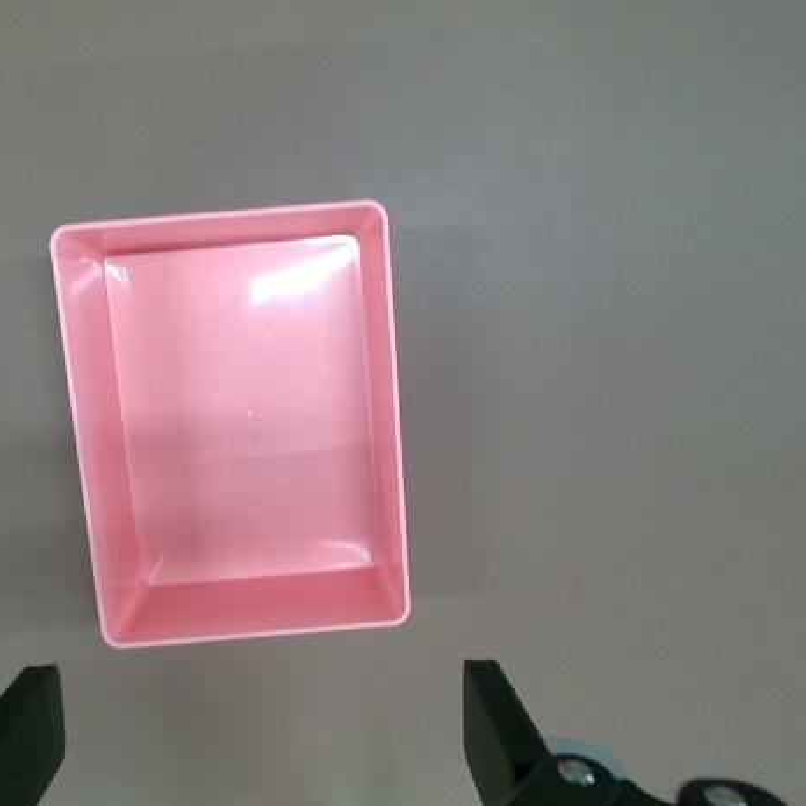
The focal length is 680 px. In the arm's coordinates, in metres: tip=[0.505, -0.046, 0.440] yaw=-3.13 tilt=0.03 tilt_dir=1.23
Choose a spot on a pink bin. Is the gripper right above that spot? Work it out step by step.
Pink bin: at (230, 364)
Going straight down, the gripper lands at: (295, 421)
Error right in the picture ~ -0.055 m
Error up in the picture ~ 0.052 m
Picture right, in the arm's axes = (cos(yaw), sin(yaw)) = (cos(-3.13), sin(-3.13)) = (-1.000, -0.012)
Picture up, in the arm's axes = (-sin(yaw), cos(yaw)) = (0.012, -1.000)
Move = error right * picture right + error up * picture up = -0.055 * (-1.000, -0.012) + 0.052 * (0.012, -1.000) = (0.056, -0.051) m
Target = tip + move = (0.505, -0.046) + (0.056, -0.051) = (0.561, -0.097) m
Length of the move = sqrt(0.056**2 + (-0.051)**2) = 0.076 m
Lined up (within 0.02 m)? 0.076 >= 0.02, so no
